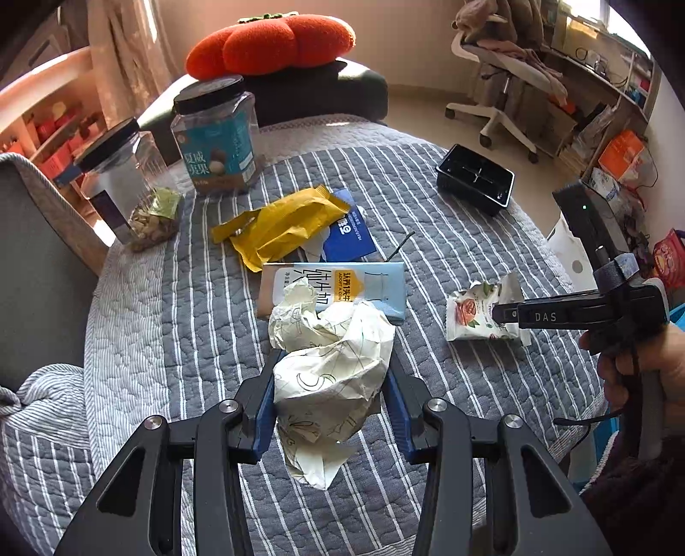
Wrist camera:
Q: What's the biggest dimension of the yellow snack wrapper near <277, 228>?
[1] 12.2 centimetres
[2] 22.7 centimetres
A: [1]
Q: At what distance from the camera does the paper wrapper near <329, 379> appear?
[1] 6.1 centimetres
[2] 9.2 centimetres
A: [2]
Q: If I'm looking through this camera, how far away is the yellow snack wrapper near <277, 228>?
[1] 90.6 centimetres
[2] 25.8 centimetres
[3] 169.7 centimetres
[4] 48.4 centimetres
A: [2]
